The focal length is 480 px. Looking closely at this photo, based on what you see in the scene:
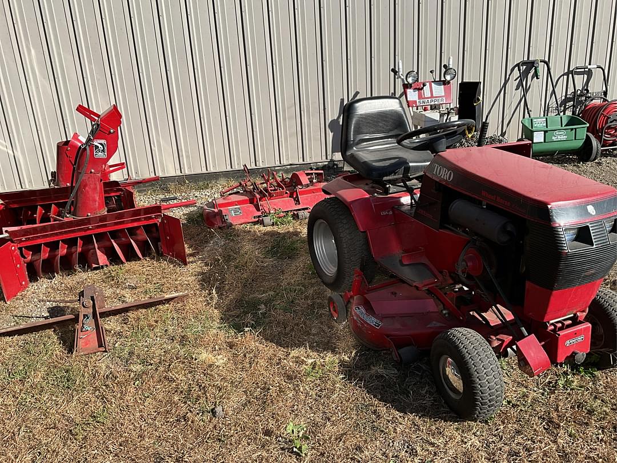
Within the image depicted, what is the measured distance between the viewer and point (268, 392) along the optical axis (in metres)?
2.35

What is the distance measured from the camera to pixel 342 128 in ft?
11.1

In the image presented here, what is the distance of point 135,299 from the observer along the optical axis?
3332 millimetres

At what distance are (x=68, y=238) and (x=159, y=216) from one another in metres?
0.68

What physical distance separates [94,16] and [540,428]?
5817mm

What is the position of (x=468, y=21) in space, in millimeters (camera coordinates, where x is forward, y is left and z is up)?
(6605, -2215, 2902)

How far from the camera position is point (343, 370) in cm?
248

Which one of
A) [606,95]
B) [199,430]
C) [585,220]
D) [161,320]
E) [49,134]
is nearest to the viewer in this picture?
[585,220]

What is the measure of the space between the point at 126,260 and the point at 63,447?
193 centimetres

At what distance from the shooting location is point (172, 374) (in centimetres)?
251

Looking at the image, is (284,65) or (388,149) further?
(284,65)

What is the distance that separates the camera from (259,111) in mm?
6211

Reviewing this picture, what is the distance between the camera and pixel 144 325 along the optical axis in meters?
2.94

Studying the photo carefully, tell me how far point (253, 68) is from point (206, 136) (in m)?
1.04

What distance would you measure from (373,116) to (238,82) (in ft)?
10.4

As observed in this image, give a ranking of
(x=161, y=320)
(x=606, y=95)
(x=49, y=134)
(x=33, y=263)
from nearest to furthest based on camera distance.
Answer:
(x=161, y=320)
(x=33, y=263)
(x=49, y=134)
(x=606, y=95)

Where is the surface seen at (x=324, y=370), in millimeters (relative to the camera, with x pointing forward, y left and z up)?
(2486, -82, -724)

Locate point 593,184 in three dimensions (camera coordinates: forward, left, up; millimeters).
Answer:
(1966, -1174, 194)

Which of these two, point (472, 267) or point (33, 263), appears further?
point (33, 263)

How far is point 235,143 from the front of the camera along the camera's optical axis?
6.25 m

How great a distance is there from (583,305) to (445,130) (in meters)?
1.23

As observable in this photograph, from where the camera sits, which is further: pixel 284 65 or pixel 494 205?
pixel 284 65

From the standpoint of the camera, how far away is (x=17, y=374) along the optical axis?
8.36 feet
